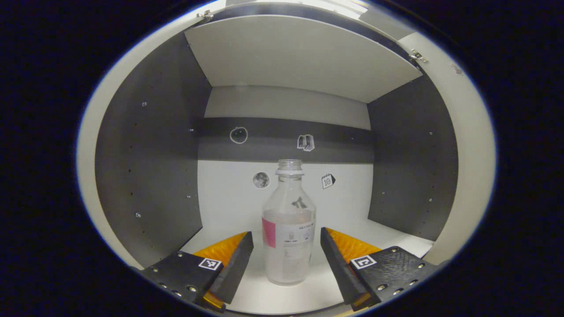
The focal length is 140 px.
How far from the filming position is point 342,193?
0.358m

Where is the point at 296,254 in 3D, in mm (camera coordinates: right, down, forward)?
(17, 127, 134)

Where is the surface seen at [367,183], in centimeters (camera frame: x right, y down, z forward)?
(26.5, 8.0, 37.8)

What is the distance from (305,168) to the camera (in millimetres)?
341

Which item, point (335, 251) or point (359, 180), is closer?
point (335, 251)

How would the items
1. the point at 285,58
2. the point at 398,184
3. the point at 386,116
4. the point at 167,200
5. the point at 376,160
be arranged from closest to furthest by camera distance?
the point at 167,200 → the point at 285,58 → the point at 398,184 → the point at 386,116 → the point at 376,160

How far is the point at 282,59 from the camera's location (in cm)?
22.8

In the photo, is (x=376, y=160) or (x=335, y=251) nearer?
(x=335, y=251)

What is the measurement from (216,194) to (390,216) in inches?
18.71

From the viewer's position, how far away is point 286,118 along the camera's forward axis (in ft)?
1.114

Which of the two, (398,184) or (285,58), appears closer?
(285,58)

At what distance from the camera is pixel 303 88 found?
34.9 cm

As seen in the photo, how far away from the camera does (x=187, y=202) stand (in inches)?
9.39

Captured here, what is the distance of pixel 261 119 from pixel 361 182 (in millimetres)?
346

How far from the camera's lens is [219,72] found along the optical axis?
0.256 meters

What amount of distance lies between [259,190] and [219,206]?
112 mm

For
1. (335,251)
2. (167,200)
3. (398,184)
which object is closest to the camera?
(335,251)

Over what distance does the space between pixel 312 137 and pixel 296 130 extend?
4.4 centimetres

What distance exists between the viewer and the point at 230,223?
0.992ft

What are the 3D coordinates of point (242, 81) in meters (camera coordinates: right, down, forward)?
(-0.106, -0.242, 0.309)

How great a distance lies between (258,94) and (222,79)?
11.2 cm

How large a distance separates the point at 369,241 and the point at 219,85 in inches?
24.20

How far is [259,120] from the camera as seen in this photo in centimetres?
32.7
